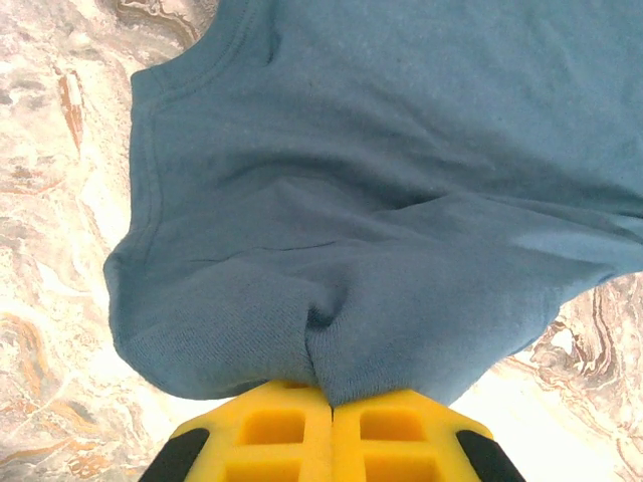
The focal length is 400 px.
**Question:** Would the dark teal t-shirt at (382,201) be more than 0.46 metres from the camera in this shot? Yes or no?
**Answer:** No.

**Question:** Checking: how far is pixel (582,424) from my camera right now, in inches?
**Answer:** Close to 13.0 inches.

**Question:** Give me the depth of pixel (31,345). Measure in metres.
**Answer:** 0.256 metres from the camera.

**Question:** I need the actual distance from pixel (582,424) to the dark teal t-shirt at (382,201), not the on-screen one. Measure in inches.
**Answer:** They're about 10.4 inches apart.

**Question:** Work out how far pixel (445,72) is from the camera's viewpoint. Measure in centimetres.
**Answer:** Around 27.9 centimetres.

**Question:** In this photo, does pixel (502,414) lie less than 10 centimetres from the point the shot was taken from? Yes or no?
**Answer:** No.

